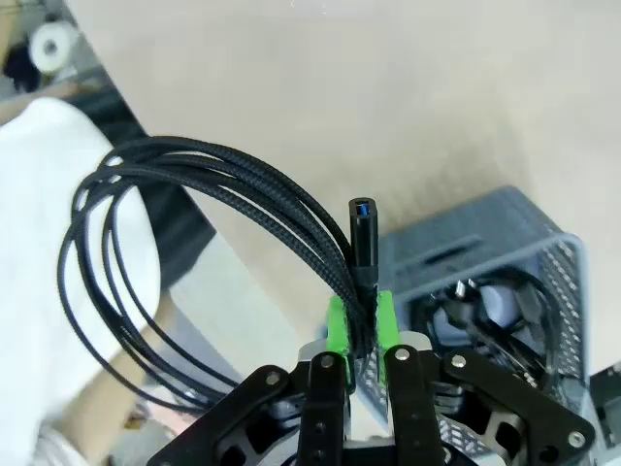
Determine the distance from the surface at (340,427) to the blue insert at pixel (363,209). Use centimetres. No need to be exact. about 8 cm
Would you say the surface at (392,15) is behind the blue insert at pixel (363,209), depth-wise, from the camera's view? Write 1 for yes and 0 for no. 1
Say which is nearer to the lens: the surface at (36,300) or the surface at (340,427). the surface at (340,427)
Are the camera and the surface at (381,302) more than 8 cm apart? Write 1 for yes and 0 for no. 1
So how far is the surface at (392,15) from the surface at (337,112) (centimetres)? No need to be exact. about 10 cm
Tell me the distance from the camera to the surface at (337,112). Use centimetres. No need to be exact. about 31 cm
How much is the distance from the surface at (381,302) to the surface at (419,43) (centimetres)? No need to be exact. about 24 cm
